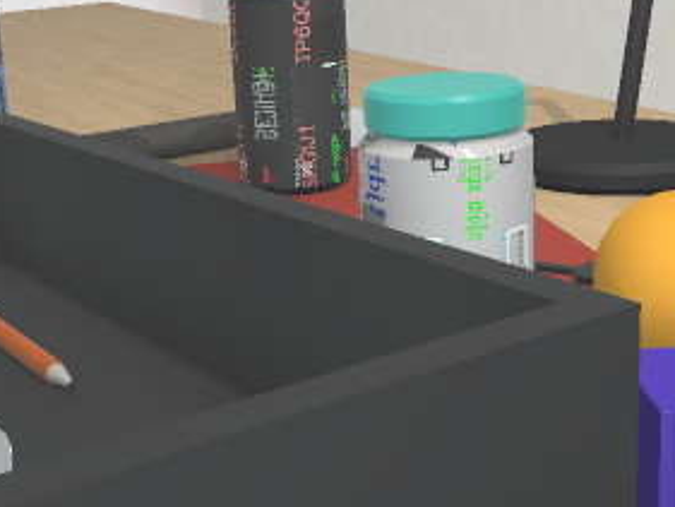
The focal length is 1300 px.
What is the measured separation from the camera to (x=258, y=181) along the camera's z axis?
75.6 cm

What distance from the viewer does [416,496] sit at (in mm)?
293

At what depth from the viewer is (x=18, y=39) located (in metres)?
1.616

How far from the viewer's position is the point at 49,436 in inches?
17.16

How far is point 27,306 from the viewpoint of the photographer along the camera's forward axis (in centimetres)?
57.1

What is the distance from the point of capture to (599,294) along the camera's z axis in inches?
13.12

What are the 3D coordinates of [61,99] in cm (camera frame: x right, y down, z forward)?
(-24.7, -13.8, 114.7)

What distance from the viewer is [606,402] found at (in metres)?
0.326

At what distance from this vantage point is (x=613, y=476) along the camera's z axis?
1.094 feet

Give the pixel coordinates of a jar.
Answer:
[291,75]
